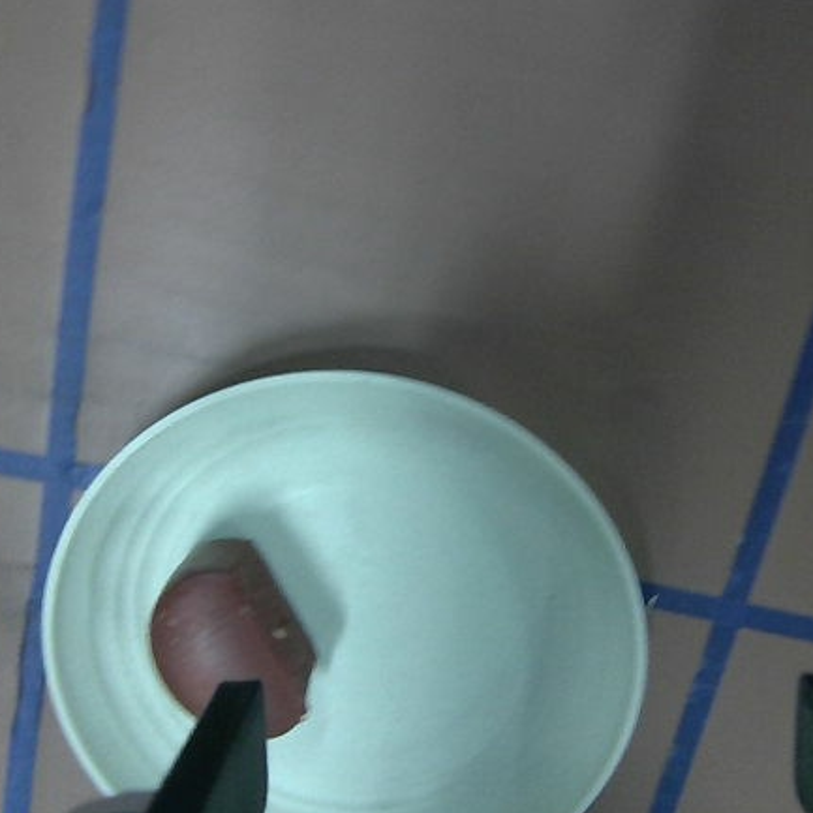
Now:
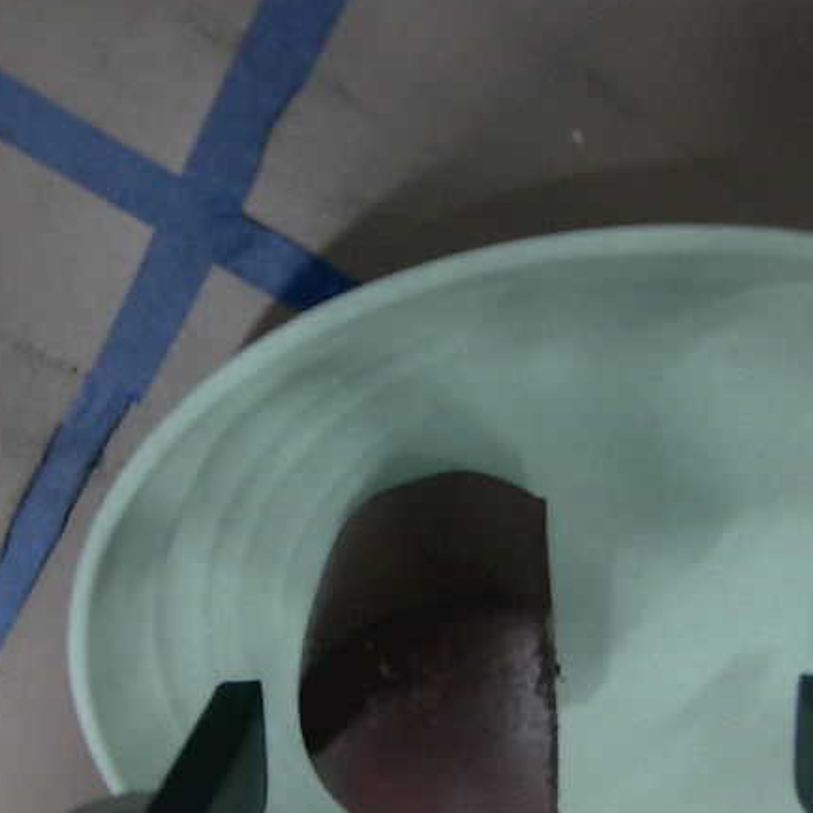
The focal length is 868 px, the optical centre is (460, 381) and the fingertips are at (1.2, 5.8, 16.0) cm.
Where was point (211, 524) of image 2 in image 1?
[110, 618]
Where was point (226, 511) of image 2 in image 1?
[115, 608]
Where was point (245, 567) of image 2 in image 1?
[139, 641]
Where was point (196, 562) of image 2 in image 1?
[111, 643]
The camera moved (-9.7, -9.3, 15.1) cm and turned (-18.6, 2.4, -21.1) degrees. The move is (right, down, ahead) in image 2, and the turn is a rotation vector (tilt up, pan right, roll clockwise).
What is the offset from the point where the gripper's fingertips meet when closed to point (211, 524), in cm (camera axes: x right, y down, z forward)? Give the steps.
Match in image 1: (110, 618)
Lens distortion: small
Without the rotation = (110, 618) rotated by (18.6, -2.4, 21.1) degrees = (60, 190)
Parallax in y = 190 − 524 = -334 px
Pixels from centre = 190 − 381 = -191 px
Depth = (focal length × move down − pixels from centre × move ahead) / parallax = (868 × (-9.3) − (-191) × 15.1) / (-334) = (-8072.4 − (-2884.1)) / (-334) = -5188.3 / (-334) = 15.5 cm
Right of the camera = (x − centre x) × depth / focal length = (211 − 460) × 15.5 / 868 = -4.4 cm
Down from the camera = (y − centre y) × depth / focal length = (524 − 381) × 15.5 / 868 = 2.6 cm
Offset = (right, down, depth) − fingertips = (-4.4, 2.6, 15.5) − (1.2, 5.8, 16.0) = (-5.6, -3.2, -0.5) cm
Would closing now pinch that exact spot? no
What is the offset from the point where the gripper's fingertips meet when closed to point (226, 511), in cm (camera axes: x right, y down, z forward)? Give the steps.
Match in image 1: (115, 608)
Lens distortion: small
Without the rotation = (115, 608) rotated by (18.6, -2.4, 21.1) degrees = (68, 182)
Parallax in y = 182 − 511 = -329 px
Pixels from centre = 182 − 381 = -199 px
Depth = (focal length × move down − pixels from centre × move ahead) / parallax = (868 × (-9.3) − (-199) × 15.1) / (-329) = (-8072.4 − (-3004.9)) / (-329) = -5067.5 / (-329) = 15.4 cm
Right of the camera = (x − centre x) × depth / focal length = (226 − 460) × 15.4 / 868 = -4.2 cm
Down from the camera = (y − centre y) × depth / focal length = (511 − 381) × 15.4 / 868 = 2.3 cm
Offset = (right, down, depth) − fingertips = (-4.2, 2.3, 15.4) − (1.2, 5.8, 16.0) = (-5.4, -3.5, -0.6) cm
Would closing now pinch that exact spot? no
